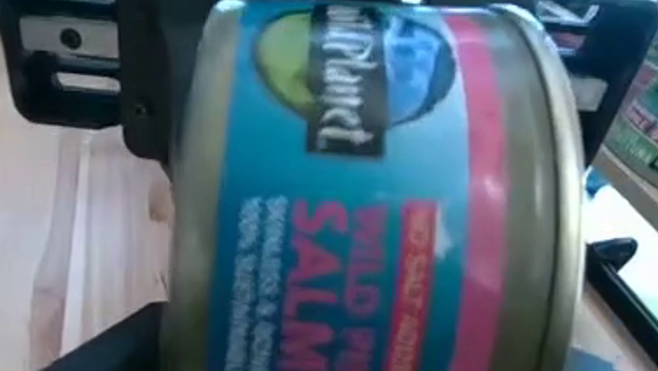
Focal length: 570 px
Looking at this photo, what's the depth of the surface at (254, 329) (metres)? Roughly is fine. About 0.07 metres
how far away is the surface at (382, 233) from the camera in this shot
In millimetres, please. About 72 millimetres
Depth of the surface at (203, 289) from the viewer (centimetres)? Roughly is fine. About 7 centimetres
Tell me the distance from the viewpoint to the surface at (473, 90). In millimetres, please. About 80 millimetres
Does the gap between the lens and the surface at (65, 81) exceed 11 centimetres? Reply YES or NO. YES
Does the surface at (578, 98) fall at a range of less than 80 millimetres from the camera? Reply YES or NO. NO
